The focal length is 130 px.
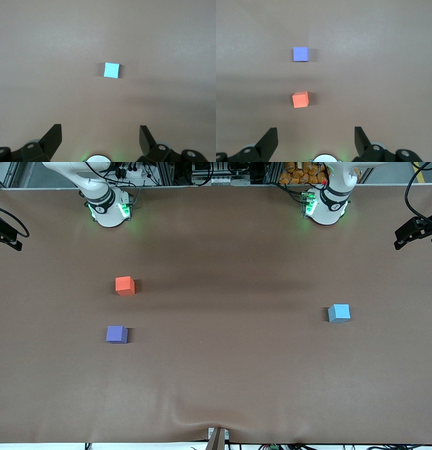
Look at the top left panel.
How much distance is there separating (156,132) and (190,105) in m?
0.210

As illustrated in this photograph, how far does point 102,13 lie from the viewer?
0.577 metres

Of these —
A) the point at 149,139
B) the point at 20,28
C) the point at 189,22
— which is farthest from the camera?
the point at 20,28

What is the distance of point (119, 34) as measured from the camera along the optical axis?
0.589m

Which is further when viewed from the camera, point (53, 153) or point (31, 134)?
point (31, 134)

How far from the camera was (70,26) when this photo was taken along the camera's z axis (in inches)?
23.34

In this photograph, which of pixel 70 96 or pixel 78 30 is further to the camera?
pixel 70 96

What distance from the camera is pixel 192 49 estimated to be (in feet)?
1.914

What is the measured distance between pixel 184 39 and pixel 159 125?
416 millimetres

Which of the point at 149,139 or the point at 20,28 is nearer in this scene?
the point at 149,139

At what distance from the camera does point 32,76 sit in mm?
637

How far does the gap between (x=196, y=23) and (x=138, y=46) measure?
10.40 inches

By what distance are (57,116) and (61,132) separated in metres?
0.564

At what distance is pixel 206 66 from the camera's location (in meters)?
0.592

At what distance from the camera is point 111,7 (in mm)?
571

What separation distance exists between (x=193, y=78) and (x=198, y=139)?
311 mm

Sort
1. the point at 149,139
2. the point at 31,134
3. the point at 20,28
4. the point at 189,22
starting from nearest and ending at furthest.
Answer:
the point at 149,139 → the point at 189,22 → the point at 20,28 → the point at 31,134

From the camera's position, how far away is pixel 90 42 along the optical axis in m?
0.600

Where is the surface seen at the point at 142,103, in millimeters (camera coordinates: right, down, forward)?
(166, 106, 632)

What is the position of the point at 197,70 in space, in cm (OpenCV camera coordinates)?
(40.9, -4.6, 59.6)

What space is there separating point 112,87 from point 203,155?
22.75 inches

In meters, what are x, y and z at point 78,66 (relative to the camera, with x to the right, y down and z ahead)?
(-0.138, -0.068, 0.620)

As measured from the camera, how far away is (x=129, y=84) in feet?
2.042
